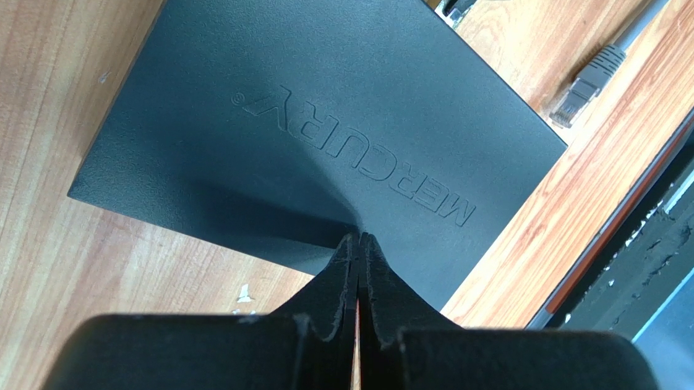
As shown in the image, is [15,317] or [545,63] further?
[545,63]

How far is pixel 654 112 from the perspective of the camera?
0.23m

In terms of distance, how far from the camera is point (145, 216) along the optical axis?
119mm

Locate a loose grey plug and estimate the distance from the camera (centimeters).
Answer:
(583,81), 18.7 centimeters

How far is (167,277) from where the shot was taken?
0.517 ft

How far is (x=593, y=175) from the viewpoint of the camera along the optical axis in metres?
0.23

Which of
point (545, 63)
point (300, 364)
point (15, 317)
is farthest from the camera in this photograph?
point (545, 63)

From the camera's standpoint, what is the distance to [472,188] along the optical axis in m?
0.16

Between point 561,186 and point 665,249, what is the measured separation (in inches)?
6.09

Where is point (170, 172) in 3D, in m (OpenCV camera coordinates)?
(-0.050, -0.006, 0.115)

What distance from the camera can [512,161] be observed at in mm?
161

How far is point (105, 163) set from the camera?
0.11 m

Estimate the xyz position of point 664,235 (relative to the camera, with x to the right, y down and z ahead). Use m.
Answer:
(0.240, 0.030, 0.292)

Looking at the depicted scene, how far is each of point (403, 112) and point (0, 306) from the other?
151mm

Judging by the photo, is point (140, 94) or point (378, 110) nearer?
point (140, 94)

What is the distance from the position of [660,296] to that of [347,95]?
1.192 ft

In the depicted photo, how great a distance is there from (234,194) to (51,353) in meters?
0.10

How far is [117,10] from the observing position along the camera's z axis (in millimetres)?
113
